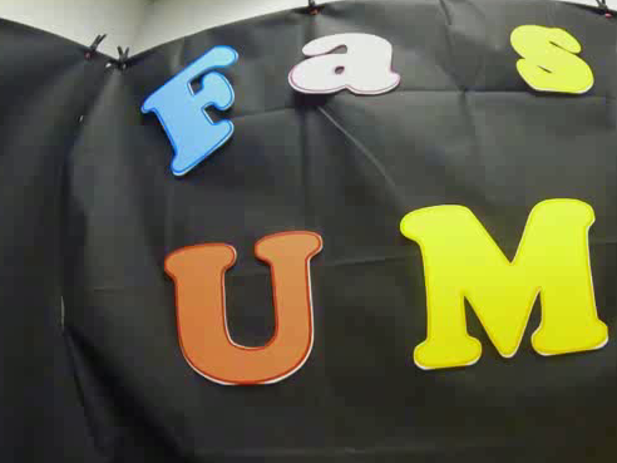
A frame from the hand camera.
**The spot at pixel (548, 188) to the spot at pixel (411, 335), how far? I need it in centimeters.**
roughly 39.9 centimeters

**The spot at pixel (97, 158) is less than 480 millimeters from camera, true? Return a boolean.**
false

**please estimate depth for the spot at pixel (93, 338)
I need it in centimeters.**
roughly 73.5 centimeters

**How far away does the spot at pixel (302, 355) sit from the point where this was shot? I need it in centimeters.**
roughly 65.5 centimeters

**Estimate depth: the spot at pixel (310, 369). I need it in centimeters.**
roughly 64.4 centimeters

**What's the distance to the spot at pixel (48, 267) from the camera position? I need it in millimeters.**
roughly 773 millimeters

